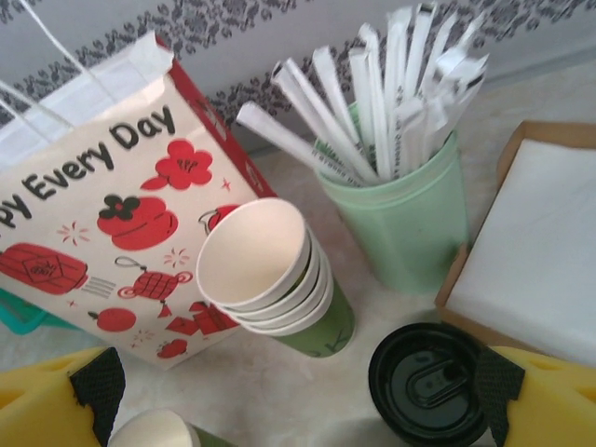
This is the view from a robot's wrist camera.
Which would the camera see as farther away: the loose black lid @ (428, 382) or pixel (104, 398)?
loose black lid @ (428, 382)
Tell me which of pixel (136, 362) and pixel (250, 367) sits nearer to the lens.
pixel (250, 367)
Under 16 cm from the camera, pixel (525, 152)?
no
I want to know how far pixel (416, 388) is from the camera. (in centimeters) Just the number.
28.6
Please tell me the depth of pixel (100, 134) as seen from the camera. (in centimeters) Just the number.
22.9
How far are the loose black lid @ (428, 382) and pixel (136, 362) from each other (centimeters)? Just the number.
34.8
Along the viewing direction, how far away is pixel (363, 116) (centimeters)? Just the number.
29.7
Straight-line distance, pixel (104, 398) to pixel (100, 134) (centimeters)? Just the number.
19.0
